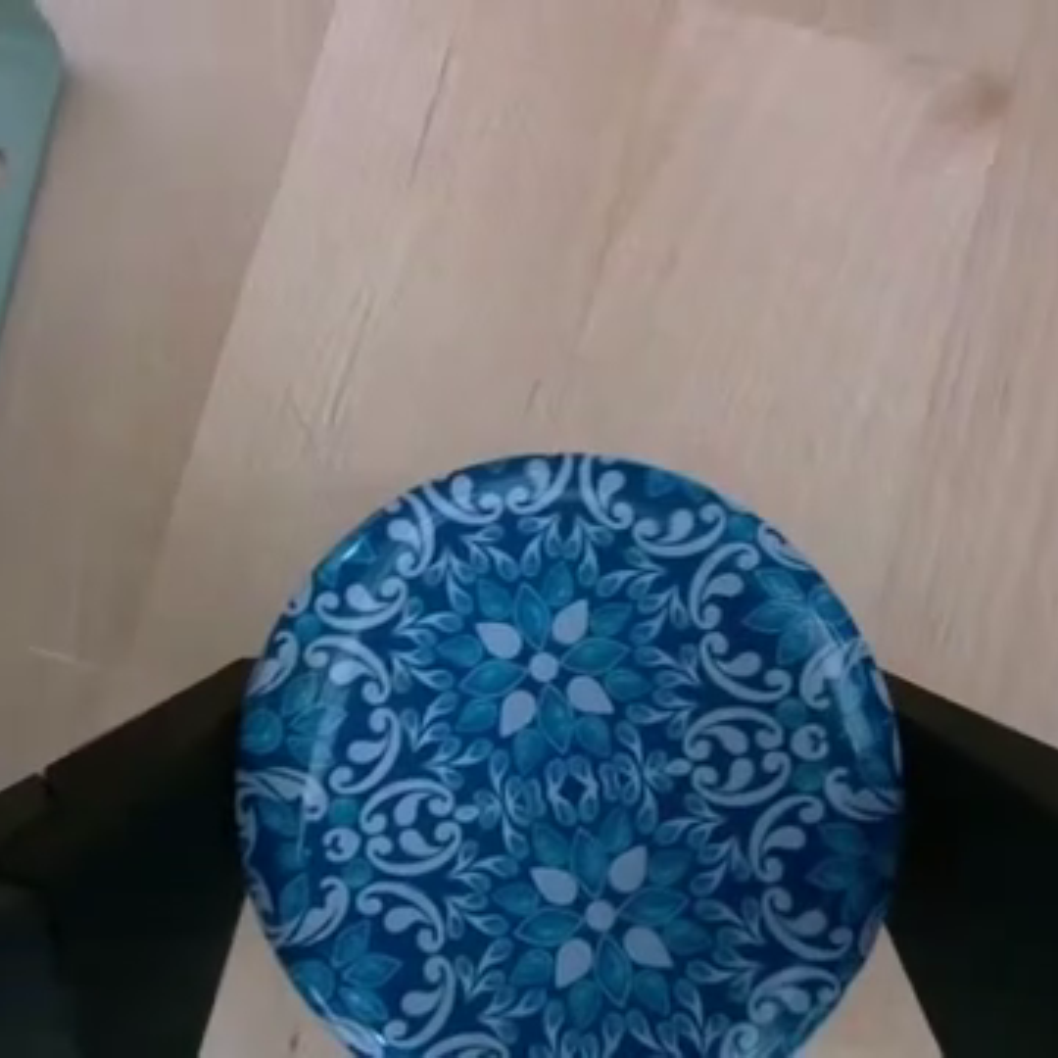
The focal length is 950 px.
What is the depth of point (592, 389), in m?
0.13
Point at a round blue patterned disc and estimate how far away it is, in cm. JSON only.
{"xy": [574, 768], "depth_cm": 8.5}
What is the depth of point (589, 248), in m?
0.13
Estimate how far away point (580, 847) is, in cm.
8.5
